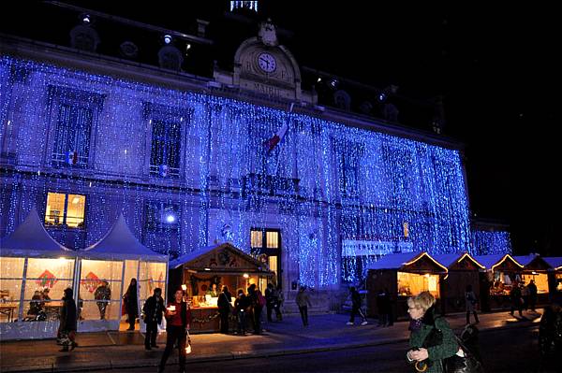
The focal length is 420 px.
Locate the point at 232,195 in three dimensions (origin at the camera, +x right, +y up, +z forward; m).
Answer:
(-2.60, -0.50, 22.70)

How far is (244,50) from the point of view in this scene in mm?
24344

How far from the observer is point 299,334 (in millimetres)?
16094

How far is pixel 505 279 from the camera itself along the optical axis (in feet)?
92.2

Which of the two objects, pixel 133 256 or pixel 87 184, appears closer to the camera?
pixel 133 256

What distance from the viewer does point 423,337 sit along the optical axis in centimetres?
417

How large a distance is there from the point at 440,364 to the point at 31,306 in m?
15.3

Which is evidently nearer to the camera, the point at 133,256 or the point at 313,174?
the point at 133,256

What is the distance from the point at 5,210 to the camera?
18078 mm

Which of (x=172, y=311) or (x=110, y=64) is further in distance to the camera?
(x=110, y=64)

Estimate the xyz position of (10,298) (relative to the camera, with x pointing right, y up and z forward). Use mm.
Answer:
(-10042, -4177, 15656)

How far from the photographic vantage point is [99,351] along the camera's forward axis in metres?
12.0

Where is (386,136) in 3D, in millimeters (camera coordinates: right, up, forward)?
(7285, 3432, 29125)

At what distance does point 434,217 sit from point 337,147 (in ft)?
30.4

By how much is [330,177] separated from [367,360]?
52.1ft

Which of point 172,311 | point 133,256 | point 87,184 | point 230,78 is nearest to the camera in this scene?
point 172,311

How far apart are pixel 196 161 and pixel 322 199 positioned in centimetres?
788

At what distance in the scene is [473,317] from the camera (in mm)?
21828

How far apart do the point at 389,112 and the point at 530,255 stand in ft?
44.1

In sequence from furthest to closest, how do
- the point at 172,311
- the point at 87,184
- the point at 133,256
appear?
1. the point at 87,184
2. the point at 133,256
3. the point at 172,311

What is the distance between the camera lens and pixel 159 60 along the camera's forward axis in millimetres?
22266

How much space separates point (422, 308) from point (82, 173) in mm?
18916

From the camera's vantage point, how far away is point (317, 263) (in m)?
24.4
